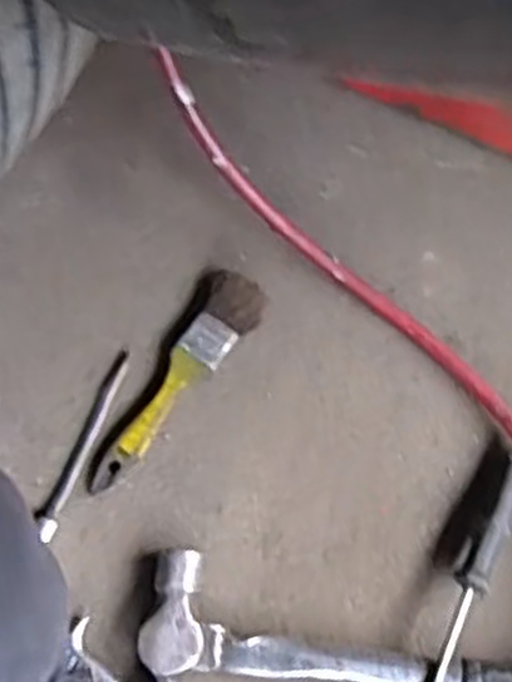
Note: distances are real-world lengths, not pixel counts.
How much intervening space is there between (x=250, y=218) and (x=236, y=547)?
0.25 meters

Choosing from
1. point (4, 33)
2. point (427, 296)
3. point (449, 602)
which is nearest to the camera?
point (4, 33)

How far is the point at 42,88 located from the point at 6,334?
274mm

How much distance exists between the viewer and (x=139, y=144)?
72.1 cm

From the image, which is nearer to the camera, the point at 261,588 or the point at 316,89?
the point at 261,588

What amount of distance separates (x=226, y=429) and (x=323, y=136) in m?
0.25

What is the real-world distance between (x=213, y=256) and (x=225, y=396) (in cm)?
11.2

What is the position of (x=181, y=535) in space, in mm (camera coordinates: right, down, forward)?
(-51, 134, 633)

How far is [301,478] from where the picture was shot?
2.125 feet

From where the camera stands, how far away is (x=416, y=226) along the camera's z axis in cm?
69.8

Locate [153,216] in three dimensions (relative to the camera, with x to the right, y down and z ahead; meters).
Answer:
(-0.080, -0.098, 0.710)

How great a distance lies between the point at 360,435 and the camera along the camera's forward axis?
0.65 meters

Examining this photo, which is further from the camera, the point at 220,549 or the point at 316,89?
the point at 316,89

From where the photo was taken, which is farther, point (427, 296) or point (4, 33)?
point (427, 296)

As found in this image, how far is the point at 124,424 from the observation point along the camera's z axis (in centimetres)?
65.5

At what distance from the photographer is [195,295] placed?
685 mm

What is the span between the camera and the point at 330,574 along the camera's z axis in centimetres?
62.7

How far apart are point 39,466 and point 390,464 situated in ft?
0.81

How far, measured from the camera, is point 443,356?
66.4cm

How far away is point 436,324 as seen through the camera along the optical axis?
67.8 centimetres

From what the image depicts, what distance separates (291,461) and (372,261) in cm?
16.6

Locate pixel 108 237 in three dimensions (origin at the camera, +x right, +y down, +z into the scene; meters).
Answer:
(-0.114, -0.081, 0.707)

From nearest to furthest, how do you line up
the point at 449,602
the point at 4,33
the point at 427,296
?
the point at 4,33 → the point at 449,602 → the point at 427,296
